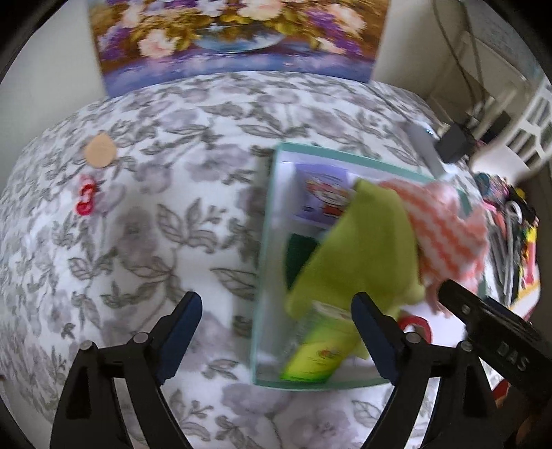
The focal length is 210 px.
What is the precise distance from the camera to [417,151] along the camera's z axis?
278 mm

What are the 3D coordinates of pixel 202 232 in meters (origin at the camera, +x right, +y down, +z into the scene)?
(-0.072, -0.005, 0.203)

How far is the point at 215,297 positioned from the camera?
0.599 feet

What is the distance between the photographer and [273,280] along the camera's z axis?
189mm

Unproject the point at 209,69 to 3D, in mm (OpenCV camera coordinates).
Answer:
(-129, -331, 308)

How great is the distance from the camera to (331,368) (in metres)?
0.137

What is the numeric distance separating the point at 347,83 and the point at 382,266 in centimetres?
39.3

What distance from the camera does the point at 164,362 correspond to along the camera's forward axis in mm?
65

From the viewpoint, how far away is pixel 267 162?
0.238 meters

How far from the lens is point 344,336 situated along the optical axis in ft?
0.432

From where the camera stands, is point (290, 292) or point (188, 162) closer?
point (290, 292)

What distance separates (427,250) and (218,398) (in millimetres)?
224

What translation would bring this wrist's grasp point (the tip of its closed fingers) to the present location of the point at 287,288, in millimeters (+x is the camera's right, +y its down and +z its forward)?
(10, 5, 31)

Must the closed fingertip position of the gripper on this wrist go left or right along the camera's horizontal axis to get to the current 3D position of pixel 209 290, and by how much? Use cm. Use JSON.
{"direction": "left", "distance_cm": 5.9}

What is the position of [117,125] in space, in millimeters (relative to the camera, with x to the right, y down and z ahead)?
(-280, -199, 259)

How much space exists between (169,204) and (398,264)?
0.747 ft

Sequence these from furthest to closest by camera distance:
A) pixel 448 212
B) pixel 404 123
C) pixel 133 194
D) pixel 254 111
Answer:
1. pixel 404 123
2. pixel 254 111
3. pixel 133 194
4. pixel 448 212

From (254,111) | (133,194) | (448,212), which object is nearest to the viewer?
(448,212)

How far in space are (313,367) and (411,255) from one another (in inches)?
4.52

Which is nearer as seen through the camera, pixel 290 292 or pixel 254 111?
pixel 290 292

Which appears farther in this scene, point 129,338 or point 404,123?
point 404,123

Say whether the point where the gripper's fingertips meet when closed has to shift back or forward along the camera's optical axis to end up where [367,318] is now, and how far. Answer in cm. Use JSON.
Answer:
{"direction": "back", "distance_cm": 3.8}

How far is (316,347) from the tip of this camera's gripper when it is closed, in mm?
50

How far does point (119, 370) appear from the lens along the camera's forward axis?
5.3cm

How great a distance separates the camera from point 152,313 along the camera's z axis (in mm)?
170

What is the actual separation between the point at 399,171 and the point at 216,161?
0.225 metres

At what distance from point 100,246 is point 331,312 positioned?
25.3cm
